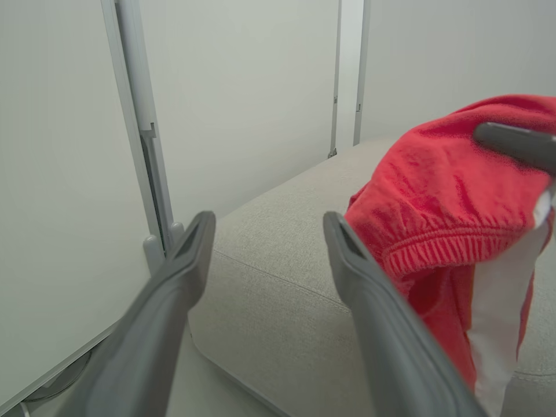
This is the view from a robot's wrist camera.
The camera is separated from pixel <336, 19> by 127.7 cm.
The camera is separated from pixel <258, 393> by 46.4 cm.
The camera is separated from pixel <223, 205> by 90.5 cm.
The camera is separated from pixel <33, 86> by 43.5 cm.
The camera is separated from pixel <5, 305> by 46.4 cm.
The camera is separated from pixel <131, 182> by 62.1 cm.
